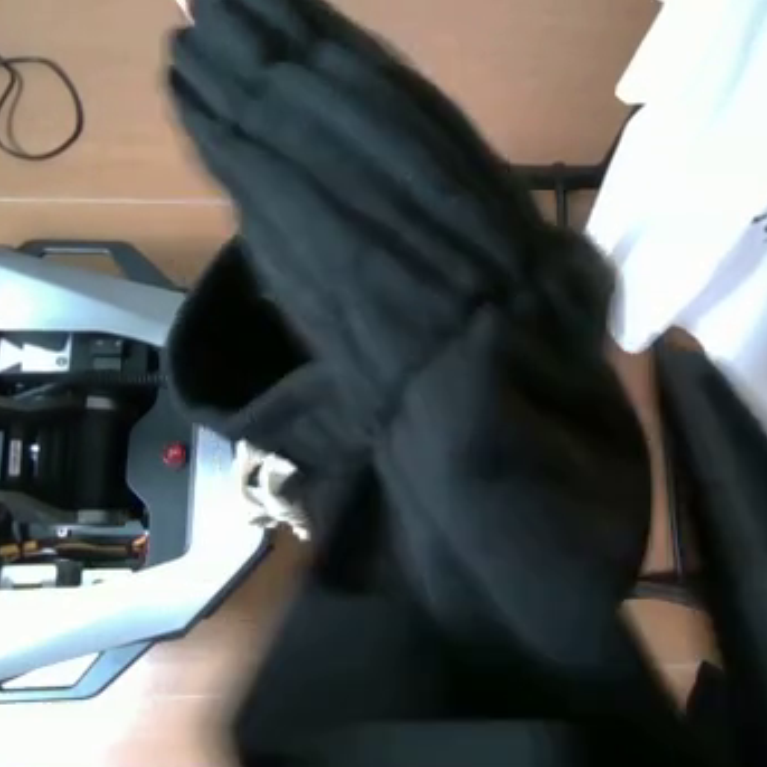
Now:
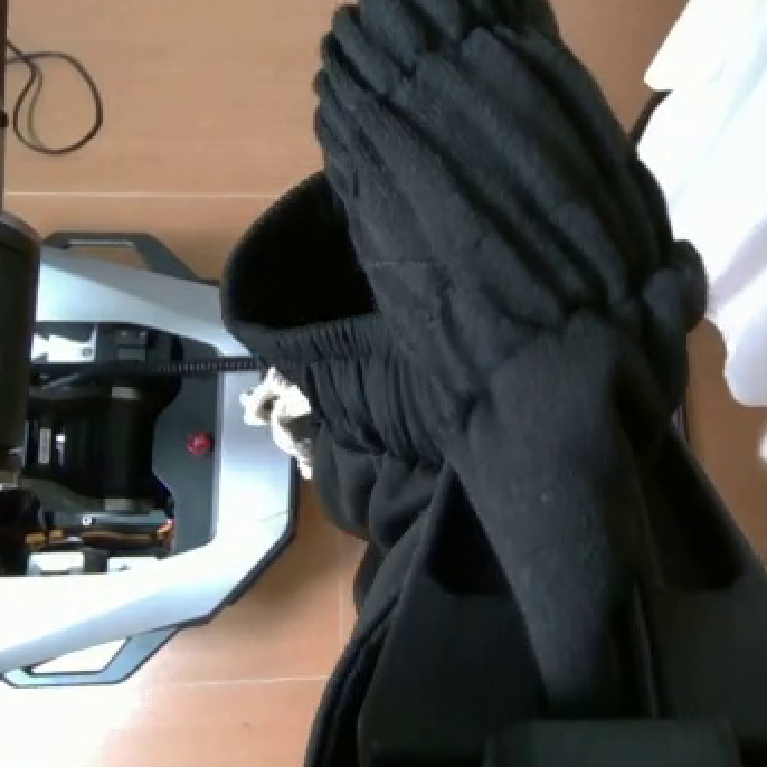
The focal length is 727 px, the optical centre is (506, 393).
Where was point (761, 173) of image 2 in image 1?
[735, 188]
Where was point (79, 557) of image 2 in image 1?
[52, 570]
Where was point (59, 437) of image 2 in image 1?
[33, 447]
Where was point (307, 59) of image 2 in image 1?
hidden
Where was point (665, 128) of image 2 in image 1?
[636, 143]
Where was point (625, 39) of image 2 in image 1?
[612, 47]
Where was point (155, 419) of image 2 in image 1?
[130, 429]
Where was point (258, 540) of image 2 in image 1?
[233, 553]
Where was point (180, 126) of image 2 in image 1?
[162, 132]
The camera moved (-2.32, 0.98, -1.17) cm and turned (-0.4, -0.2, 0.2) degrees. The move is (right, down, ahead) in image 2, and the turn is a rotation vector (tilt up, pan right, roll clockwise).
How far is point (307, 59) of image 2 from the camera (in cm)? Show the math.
Same point in image 1: hidden, so can't triangulate
Depth ≈ 129.4 cm
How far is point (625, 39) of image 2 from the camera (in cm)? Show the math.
Same point in image 1: (612, 47)
Lens distortion: small
With the camera's turn undone = (612, 47) rotated by (0.4, 0.2, -0.2) degrees = (614, 40)
Shift in x = 614 − 625 = -11 px
Pixels from centre = 614 − 506 = 108 px
Depth = (focal length × move right − pixels from centre × move ahead) ÷ shift = (727 × (-2.32) − 108 × (-1.17)) ÷ (-11) = (-1686.64 − (-126.36)) ÷ (-11) = -1560.28 ÷ (-11) = 141.8 cm
